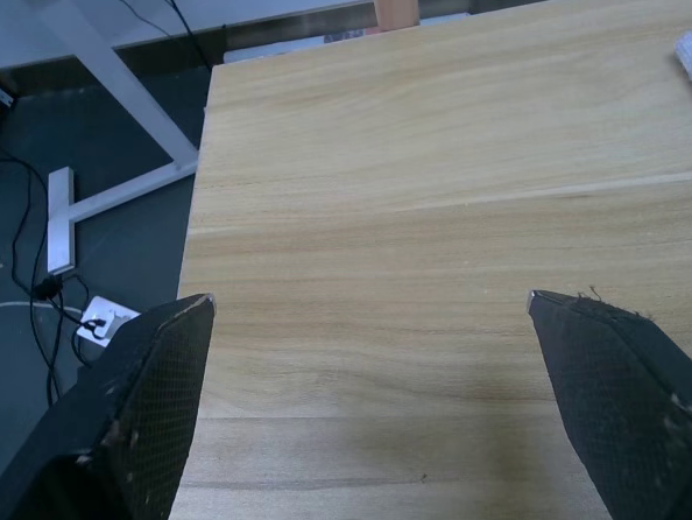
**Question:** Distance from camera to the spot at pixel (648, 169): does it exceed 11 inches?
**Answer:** nope

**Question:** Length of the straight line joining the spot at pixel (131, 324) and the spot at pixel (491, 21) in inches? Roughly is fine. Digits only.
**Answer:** 9

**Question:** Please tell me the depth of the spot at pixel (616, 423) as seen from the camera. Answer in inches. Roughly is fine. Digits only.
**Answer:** 3

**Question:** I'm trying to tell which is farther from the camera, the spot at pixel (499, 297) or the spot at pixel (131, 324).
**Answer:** spot at pixel (499, 297)

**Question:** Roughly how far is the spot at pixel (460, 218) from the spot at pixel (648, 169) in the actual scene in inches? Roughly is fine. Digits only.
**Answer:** 3

